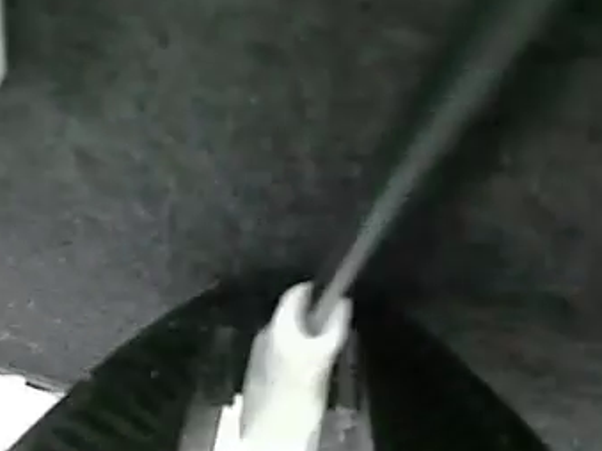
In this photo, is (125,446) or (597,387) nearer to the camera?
(125,446)

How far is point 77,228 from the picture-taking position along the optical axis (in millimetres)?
149

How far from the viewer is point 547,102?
7.7 centimetres

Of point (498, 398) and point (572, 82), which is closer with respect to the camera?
point (572, 82)

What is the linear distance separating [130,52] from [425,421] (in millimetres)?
57

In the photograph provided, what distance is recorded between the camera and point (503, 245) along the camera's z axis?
0.10m

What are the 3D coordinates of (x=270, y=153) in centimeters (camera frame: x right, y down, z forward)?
(-0.4, -0.9, 10.3)

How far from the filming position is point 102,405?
4.05 inches

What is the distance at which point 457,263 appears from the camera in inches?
4.25

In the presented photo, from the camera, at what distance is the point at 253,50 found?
0.09 meters

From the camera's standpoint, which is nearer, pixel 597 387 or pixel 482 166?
pixel 482 166

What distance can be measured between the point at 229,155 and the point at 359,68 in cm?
2.9

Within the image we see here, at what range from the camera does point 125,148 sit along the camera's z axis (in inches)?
4.56

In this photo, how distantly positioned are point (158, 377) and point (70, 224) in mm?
50

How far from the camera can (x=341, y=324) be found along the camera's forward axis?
118mm

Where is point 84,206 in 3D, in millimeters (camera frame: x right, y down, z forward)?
(-37, -3, 139)

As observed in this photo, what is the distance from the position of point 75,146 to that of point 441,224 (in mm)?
56

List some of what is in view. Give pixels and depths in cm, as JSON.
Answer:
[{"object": "small white two-prong plug", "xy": [279, 391], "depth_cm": 12.3}]
